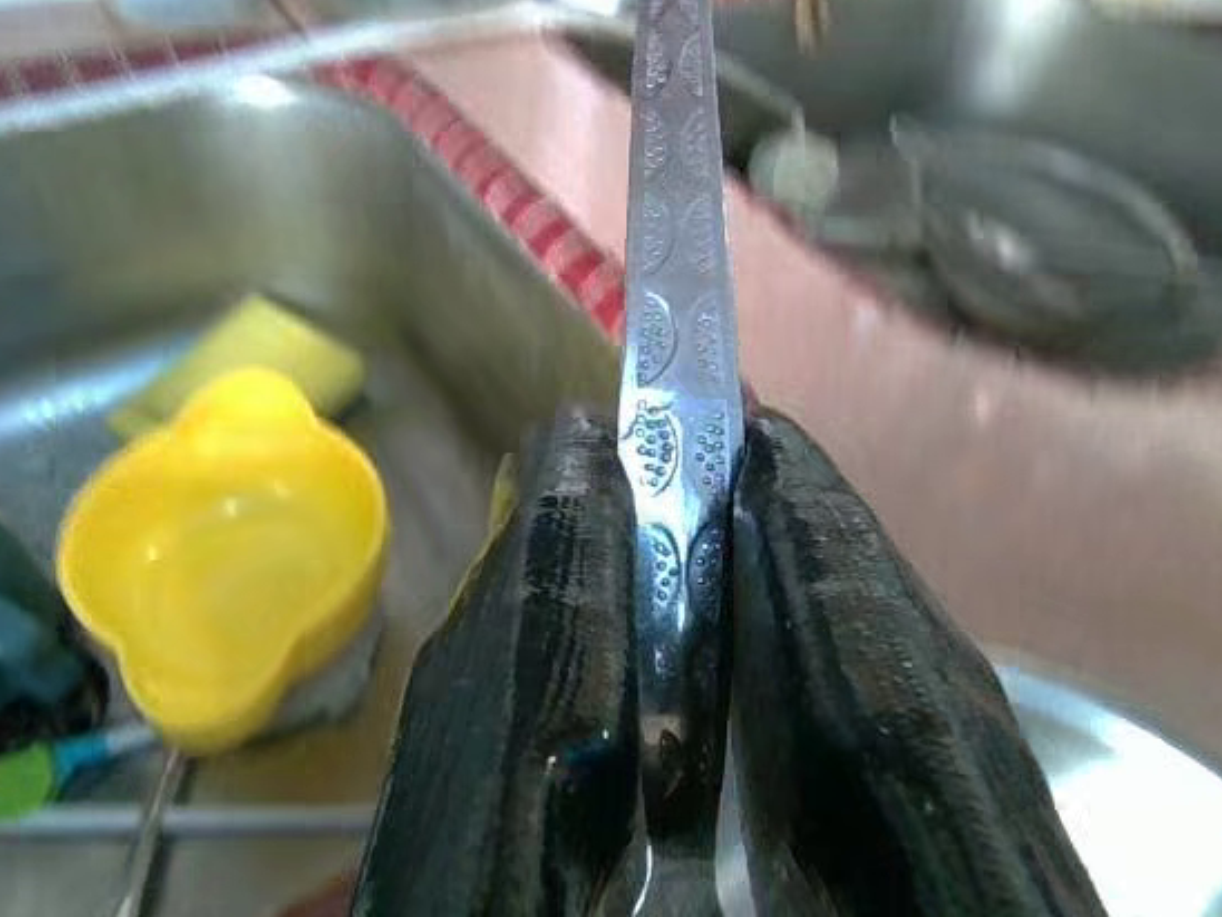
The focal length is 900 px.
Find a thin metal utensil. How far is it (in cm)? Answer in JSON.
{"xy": [683, 404], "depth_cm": 9.2}
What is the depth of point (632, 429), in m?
0.09
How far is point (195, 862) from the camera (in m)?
0.29
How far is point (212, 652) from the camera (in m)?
0.28
